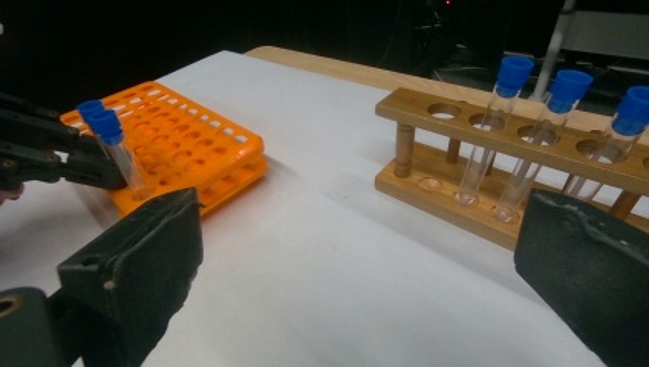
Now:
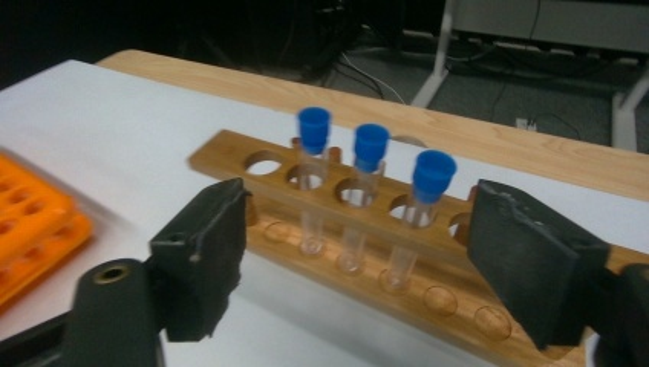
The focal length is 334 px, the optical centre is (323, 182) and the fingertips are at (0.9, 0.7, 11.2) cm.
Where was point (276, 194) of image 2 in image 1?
[464, 133]
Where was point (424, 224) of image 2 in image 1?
[618, 158]
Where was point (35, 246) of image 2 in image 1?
[229, 174]
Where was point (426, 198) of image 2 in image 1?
[629, 128]
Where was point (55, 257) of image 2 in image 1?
[244, 183]
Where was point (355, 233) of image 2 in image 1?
[517, 190]
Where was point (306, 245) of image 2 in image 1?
[460, 197]
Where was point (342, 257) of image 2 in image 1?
[496, 209]
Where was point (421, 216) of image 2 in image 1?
[615, 151]
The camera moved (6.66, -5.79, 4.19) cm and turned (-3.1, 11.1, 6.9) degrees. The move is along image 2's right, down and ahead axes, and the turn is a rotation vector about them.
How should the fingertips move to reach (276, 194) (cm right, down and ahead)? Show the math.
Same point in image 1: (464, 133)
Lens distortion: small
With the camera's turn undone = (464, 133) rotated by (3.1, -11.1, -6.9) degrees = (386, 106)
Shift in x = 386 - 276 = 110 px
Pixels from centre = 386 - 323 = 63 px
Depth = (focal length * move right - pixels from centre * move ahead) / shift = (334 * 6.66 - 63 * 4.19) / 110 = (2224.44 - 263.97) / 110 = 1960.47 / 110 = 17.8 cm
Right of the camera = (x - centre x) * depth / focal length = (276 - 323) * 17.8 / 334 = -2.5 cm
Down from the camera = (y - centre y) * depth / focal length = (194 - 182) * 17.8 / 334 = 0.6 cm
Offset = (right, down, depth) - fingertips = (-2.5, 0.6, 17.8) - (0.9, 0.7, 11.2) = (-3.4, -0.1, 6.6) cm
Would closing now pinch that exact spot? no
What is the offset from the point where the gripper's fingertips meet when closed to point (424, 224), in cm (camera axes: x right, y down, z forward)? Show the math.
Same point in image 1: (618, 158)
Lens distortion: small
With the camera's turn undone = (618, 158) rotated by (3.1, -11.1, -6.9) degrees = (515, 117)
Shift in y = 117 - 224 = -107 px
Pixels from centre = 117 - 182 = -65 px
Depth = (focal length * move down - pixels from centre * move ahead) / shift = (334 * (-5.79) - (-65) * 4.19) / (-107) = (-1933.86 - (-272.35)) / (-107) = -1661.51 / (-107) = 15.5 cm
Right of the camera = (x - centre x) * depth / focal length = (424 - 323) * 15.5 / 334 = 4.7 cm
Down from the camera = (y - centre y) * depth / focal length = (224 - 182) * 15.5 / 334 = 1.9 cm
Offset = (right, down, depth) - fingertips = (4.7, 1.9, 15.5) - (0.9, 0.7, 11.2) = (3.8, 1.2, 4.3) cm
Would closing now pinch that exact spot? no
